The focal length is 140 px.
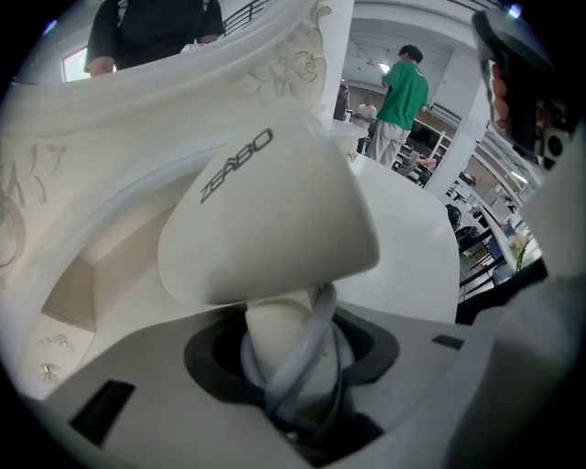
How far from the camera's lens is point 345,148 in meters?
0.242

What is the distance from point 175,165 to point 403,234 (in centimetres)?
28.7

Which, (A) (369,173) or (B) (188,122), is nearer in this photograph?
(B) (188,122)

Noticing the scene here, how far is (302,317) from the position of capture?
2.56 inches

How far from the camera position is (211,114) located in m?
0.137

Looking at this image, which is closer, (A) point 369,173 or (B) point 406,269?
(B) point 406,269

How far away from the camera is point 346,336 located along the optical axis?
0.070m

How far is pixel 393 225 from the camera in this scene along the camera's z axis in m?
0.196

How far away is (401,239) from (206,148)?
26.2 cm

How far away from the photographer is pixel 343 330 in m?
0.073

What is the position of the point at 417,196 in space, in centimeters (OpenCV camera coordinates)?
(31.2, -9.3, 27.0)

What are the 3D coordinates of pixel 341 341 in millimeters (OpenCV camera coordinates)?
(29, 64, 68)

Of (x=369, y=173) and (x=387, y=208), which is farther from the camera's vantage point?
(x=369, y=173)

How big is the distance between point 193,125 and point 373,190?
326 mm

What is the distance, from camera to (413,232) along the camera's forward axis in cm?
19.1

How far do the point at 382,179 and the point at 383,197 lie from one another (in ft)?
0.284

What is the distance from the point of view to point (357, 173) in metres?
0.297

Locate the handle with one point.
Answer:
(48, 373)
